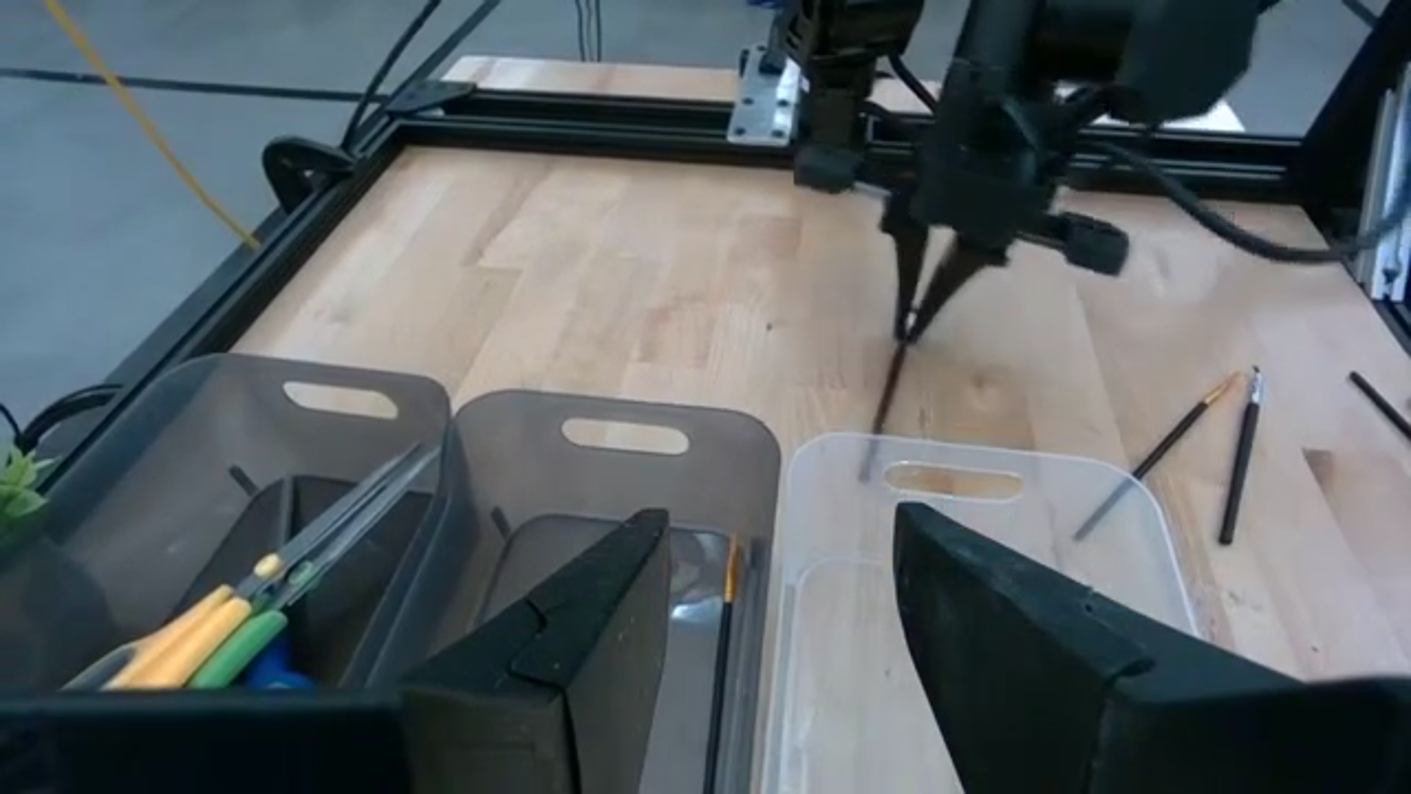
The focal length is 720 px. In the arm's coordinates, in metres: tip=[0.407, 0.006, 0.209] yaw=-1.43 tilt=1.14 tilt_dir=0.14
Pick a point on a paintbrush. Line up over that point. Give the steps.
Paintbrush: at (889, 391)
Where the gripper would land: below the picture
Gap right in the picture ≈ 0.093 m
Gap up in the picture ≈ 0.234 m
Picture right, in the arm's axes = (cos(yaw), sin(yaw)) = (cos(-1.43), sin(-1.43)) = (0.140, -0.990)
Picture up, in the arm's axes = (-sin(yaw), cos(yaw)) = (0.990, 0.140)
Move = gap right × picture right + gap up × picture up = 0.093 × (0.140, -0.990) + 0.234 × (0.990, 0.140) = (0.245, -0.059) m
Target = tip + move = (0.407, 0.006) + (0.245, -0.059) = (0.652, -0.053) m
Length of the move = √(0.245² + (-0.059)²) = 0.252 m
Lined up already (within 0.02 m)? 0.252 ≥ 0.02, so no
